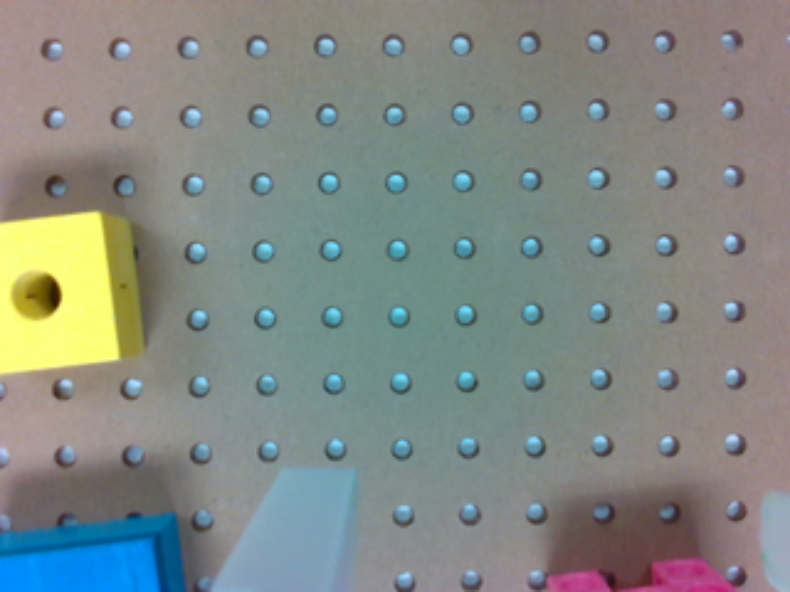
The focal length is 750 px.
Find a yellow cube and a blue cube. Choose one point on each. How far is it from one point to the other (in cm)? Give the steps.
Yellow cube: pixel (60, 292), depth ≈ 26.9 cm
Blue cube: pixel (87, 558), depth ≈ 24.9 cm
Gap in the image plane ≈ 8.9 cm
Depth gap = 26.9 - 24.9 = 2.0 cm
Total distance = √(gap in the image plane² + depth gap²) = √(8.9² + 2.0²) = 9.1 cm
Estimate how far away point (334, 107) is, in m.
0.275
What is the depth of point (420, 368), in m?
0.277
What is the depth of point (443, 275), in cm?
27.7
